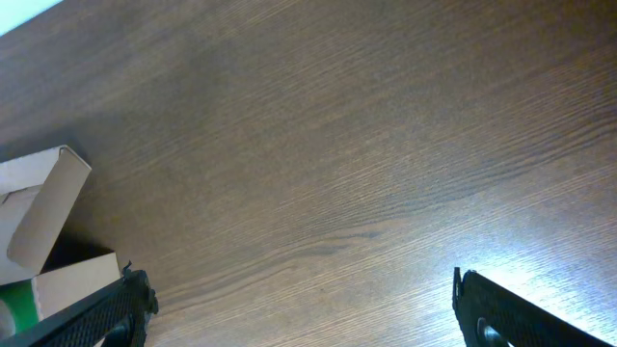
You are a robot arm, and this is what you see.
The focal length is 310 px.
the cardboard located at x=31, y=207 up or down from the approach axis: Down.
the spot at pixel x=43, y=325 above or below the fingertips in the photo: Below.
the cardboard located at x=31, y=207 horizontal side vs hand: Left.
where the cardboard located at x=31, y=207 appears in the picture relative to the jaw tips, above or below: Above.
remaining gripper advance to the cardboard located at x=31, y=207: 17.7 cm.
